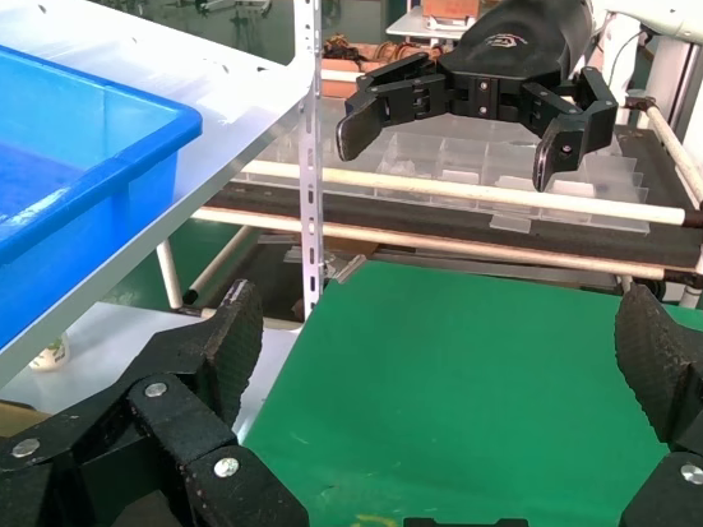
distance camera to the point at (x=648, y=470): 54.2 cm
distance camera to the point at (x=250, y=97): 61.2 cm
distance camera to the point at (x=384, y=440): 58.0 cm
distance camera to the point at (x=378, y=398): 63.1 cm
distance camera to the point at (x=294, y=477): 54.6 cm
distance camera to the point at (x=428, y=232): 104.9 cm
